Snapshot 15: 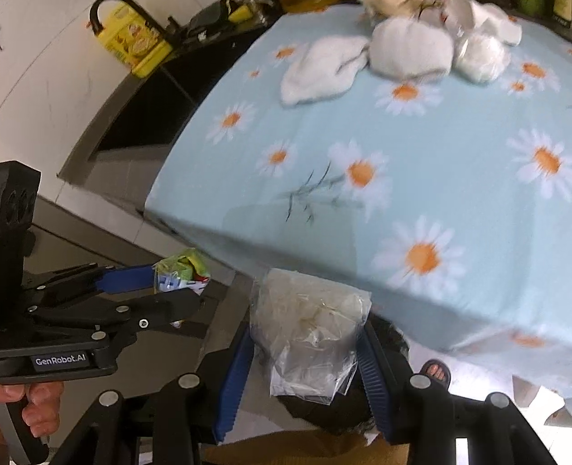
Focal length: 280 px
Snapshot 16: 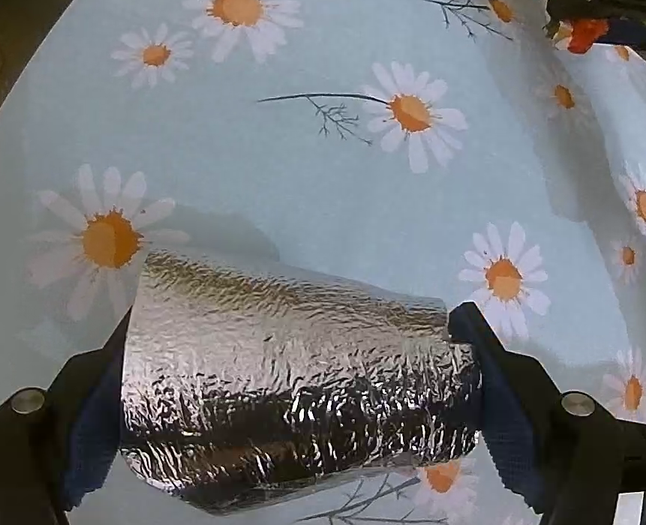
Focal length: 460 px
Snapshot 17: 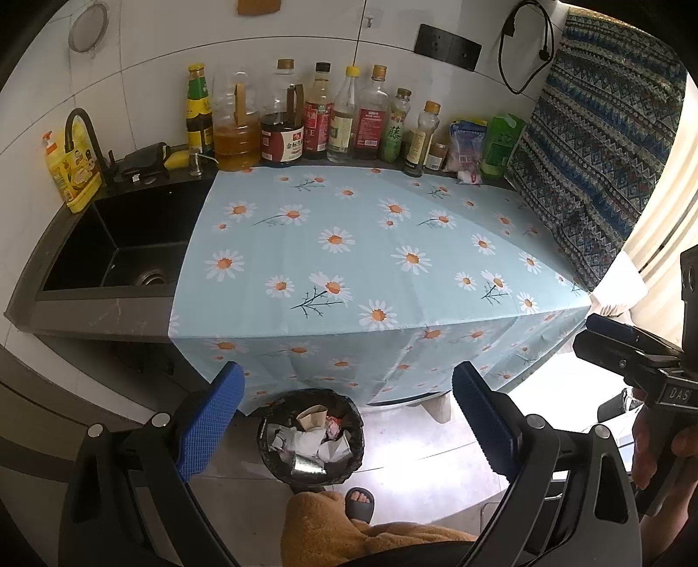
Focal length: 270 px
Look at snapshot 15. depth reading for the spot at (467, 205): 5.9 in
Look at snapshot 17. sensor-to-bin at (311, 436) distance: 23.4 in
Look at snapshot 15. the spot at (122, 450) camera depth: 1.8 in
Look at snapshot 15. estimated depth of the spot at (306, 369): 4.0 in
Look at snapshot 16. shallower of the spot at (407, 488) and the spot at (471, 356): The spot at (471, 356)
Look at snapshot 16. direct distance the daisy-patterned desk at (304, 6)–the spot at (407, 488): 9.7 in
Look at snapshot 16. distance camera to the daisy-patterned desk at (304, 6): 8.7 in
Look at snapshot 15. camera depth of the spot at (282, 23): 15.0 in
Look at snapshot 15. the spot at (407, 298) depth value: 6.1 in
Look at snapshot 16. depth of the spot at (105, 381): 3.3 in
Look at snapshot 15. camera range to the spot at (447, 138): 6.8 in
